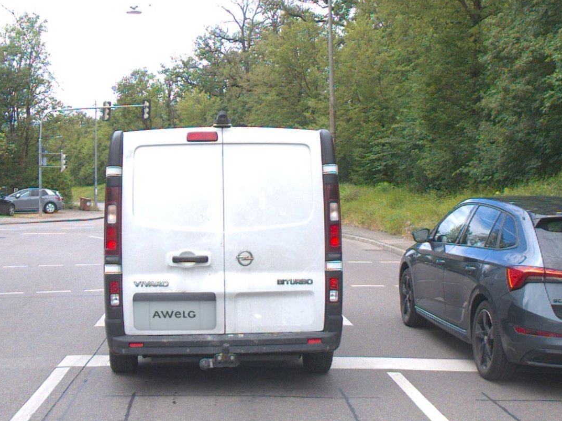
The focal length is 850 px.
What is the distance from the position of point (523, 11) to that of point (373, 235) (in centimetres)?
712

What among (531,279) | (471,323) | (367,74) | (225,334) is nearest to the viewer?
(225,334)

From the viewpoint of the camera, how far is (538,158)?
25.2 meters

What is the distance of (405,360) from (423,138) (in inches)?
1211

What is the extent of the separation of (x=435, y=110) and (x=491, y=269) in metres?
24.1

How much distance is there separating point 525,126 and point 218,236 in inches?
683

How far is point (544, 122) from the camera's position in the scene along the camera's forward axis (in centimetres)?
2150

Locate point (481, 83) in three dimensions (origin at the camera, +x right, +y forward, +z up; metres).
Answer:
(6.85, 29.34, 4.16)

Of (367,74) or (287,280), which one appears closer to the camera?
(287,280)

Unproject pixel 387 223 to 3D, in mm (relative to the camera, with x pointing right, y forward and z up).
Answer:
(3170, 25380, -373)

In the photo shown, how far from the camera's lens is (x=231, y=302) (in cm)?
605

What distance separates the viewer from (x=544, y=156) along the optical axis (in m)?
29.3

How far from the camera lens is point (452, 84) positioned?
30169mm

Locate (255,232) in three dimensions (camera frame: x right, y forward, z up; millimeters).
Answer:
(-185, 6087, -151)

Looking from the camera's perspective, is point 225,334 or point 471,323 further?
point 471,323

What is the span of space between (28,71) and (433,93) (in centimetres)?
3939

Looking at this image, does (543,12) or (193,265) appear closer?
(193,265)

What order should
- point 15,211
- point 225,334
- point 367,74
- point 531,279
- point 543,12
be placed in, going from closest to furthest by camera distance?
point 225,334
point 531,279
point 543,12
point 367,74
point 15,211

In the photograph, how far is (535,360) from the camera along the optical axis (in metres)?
6.40

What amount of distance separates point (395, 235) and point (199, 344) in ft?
60.8

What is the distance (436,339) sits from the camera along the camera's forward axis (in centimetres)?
886

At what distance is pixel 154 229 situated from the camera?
6.03 m

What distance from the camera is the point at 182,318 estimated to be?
611 centimetres
